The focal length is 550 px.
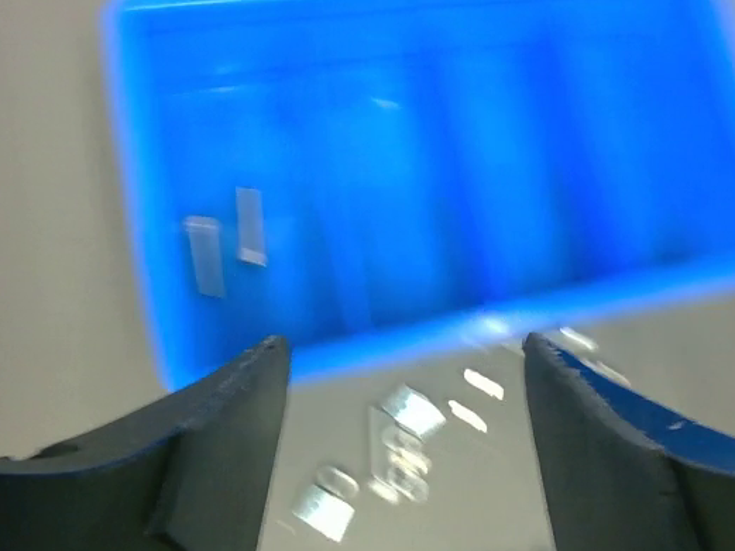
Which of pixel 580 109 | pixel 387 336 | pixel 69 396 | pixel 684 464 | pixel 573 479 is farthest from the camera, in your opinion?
pixel 580 109

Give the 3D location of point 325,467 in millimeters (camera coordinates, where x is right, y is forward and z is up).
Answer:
(-24, 325, -113)

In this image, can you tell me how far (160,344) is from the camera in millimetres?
246

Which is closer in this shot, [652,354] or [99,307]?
[99,307]

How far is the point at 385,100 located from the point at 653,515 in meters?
0.33

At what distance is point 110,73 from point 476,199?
24.3 centimetres

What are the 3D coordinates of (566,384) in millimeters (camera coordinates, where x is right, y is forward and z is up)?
(39, 105, -21)

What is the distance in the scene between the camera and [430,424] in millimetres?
334

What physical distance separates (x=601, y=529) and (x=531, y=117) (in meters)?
0.33

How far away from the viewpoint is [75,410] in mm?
315

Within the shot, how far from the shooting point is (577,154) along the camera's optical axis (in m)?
0.38

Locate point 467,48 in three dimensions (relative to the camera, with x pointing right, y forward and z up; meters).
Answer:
(0.067, 0.364, 0.152)

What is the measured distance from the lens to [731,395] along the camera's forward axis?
0.36m

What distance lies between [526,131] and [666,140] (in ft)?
0.32

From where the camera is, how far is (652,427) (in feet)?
0.27

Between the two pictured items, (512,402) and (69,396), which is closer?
(69,396)

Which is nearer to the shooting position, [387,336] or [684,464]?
[684,464]

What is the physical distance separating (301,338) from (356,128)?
13.9cm

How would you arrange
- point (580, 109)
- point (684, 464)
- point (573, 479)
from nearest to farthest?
point (684, 464)
point (573, 479)
point (580, 109)

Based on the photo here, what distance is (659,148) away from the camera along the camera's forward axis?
0.37m

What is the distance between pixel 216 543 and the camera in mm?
95

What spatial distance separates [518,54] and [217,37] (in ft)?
0.67

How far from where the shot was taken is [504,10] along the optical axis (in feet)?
1.07
